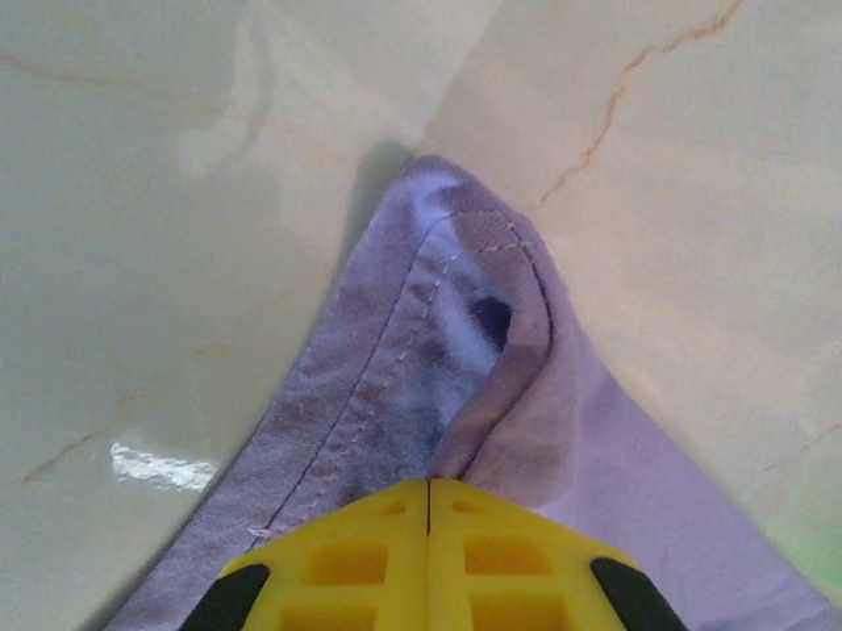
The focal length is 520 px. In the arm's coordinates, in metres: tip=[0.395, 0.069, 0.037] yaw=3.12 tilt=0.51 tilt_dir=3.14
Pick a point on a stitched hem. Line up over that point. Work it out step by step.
Stitched hem: pixel (395, 356)
Going straight down, the gripper lands at: (397, 462)
Gap right in the picture ≈ 0.002 m
Gap up in the picture ≈ 0.023 m
Picture right, in the arm's axes = (cos(yaw), sin(yaw)) = (cos(3.12), sin(3.12)) = (-1.000, 0.022)
Picture up, in the arm's axes = (-sin(yaw), cos(yaw)) = (-0.022, -1.000)
Move = gap right × picture right + gap up × picture up = 0.002 × (-1.000, 0.022) + 0.023 × (-0.022, -1.000) = (-0.003, -0.023) m
Target = tip + move = (0.395, 0.069) + (-0.003, -0.023) = (0.392, 0.046) m
Distance to move = √((-0.003)² + (-0.023)²) = 0.023 m
Lined up already (within 0.02 m)? 0.023 ≥ 0.02, so no
